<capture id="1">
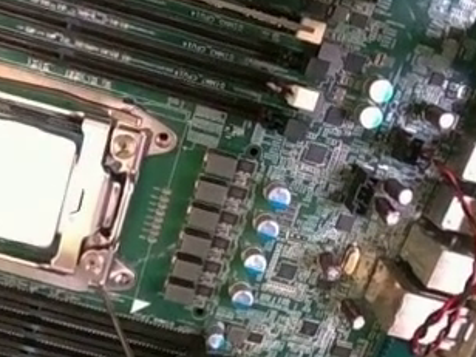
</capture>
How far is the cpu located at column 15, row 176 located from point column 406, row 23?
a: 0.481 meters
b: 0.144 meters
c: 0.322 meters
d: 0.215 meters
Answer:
b
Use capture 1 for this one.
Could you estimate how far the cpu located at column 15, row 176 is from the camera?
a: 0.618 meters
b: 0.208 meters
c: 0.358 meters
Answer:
b
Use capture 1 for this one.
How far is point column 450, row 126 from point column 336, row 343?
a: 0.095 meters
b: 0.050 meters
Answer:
a
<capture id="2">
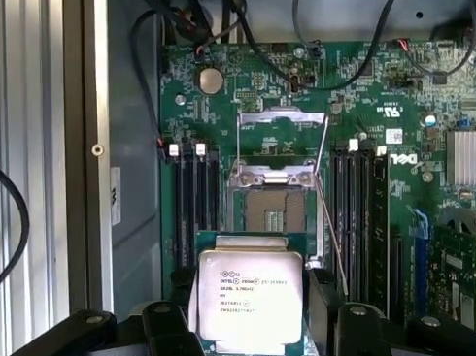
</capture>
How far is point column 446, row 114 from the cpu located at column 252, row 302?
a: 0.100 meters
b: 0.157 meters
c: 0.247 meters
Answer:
c
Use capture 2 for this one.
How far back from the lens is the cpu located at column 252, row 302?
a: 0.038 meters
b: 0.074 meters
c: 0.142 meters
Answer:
c
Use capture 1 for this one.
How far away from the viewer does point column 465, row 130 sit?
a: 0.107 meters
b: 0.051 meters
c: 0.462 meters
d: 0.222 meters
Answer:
d
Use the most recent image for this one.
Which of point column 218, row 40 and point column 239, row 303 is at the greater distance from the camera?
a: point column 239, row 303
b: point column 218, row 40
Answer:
b
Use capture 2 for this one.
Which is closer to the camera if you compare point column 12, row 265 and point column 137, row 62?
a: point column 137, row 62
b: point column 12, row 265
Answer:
a
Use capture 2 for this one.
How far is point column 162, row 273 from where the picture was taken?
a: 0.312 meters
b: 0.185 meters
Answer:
a
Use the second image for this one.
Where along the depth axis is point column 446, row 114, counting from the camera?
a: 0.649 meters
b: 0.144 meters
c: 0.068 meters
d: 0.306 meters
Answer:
d
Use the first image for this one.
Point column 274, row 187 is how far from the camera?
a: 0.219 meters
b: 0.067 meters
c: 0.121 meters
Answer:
a
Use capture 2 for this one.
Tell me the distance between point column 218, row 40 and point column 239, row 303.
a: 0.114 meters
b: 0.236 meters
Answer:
b
